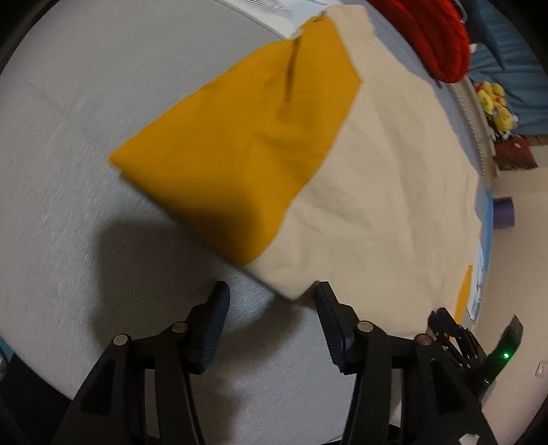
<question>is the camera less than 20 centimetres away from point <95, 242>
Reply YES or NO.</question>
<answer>YES.</answer>
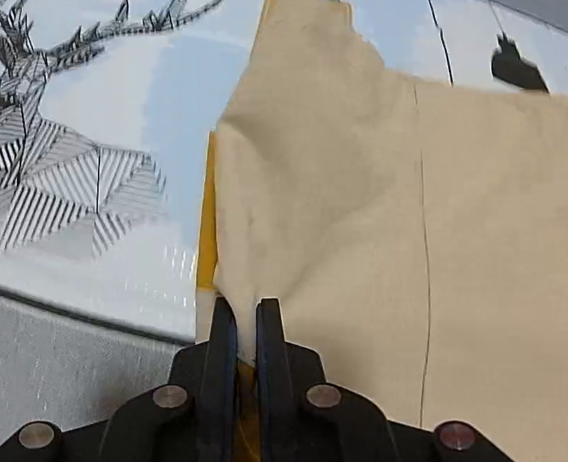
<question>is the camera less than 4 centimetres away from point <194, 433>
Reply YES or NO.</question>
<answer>NO.</answer>
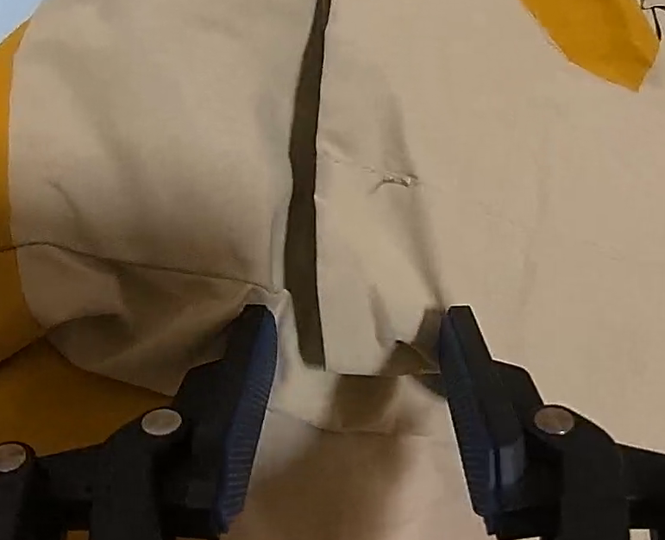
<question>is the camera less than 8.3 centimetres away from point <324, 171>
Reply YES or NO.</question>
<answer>NO.</answer>
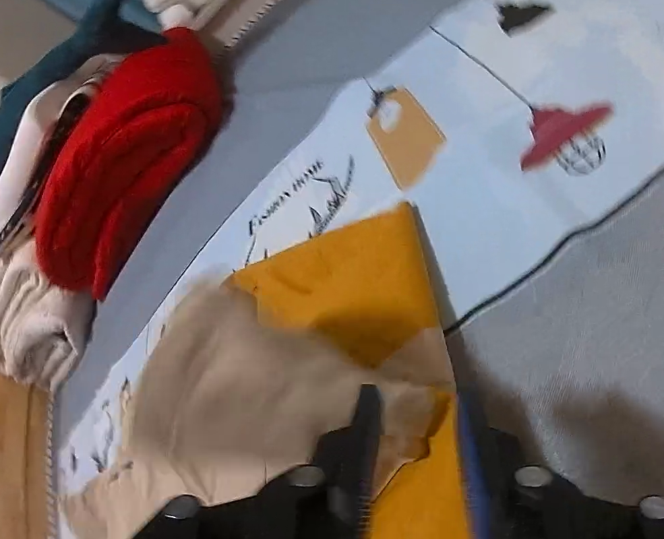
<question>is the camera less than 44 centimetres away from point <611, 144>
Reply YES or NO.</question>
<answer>YES.</answer>
